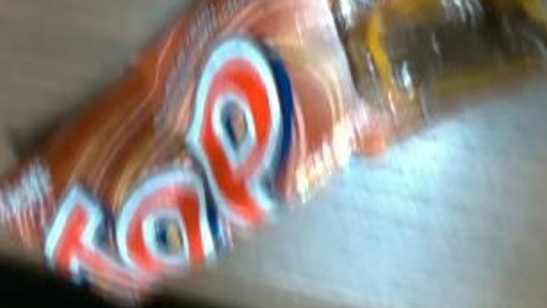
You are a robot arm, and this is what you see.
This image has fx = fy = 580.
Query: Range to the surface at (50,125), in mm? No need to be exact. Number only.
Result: 151
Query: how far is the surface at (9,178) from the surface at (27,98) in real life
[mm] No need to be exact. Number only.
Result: 20
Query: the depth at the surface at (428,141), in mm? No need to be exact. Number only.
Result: 117
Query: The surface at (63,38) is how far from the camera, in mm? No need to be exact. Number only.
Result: 133
